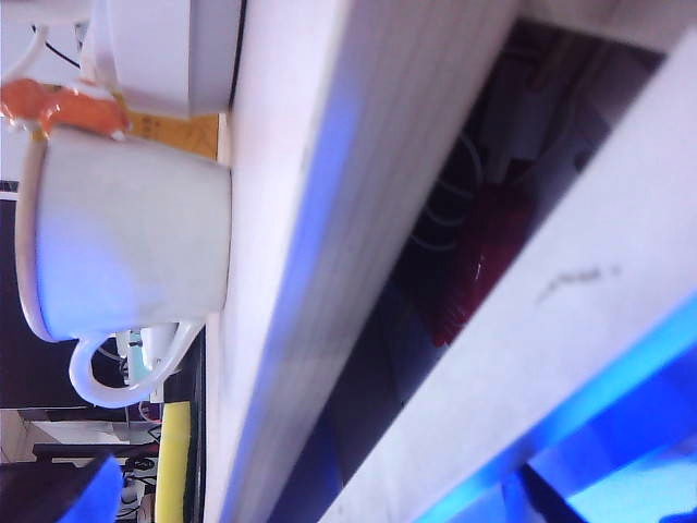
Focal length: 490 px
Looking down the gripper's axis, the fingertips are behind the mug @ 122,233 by 11.8 centimeters.
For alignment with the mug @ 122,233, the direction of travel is left.
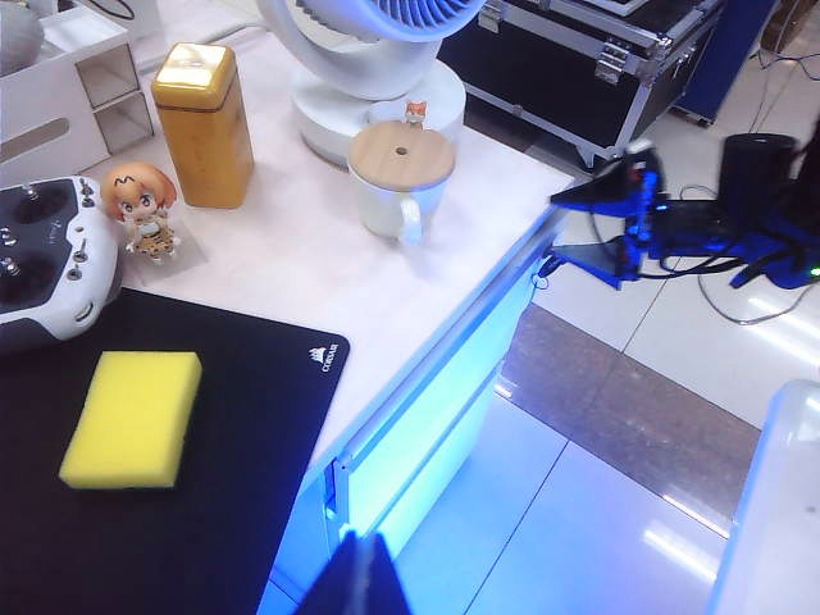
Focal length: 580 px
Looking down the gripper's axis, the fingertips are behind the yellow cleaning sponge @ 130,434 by 24.4 centimeters.
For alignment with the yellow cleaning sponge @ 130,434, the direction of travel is left.
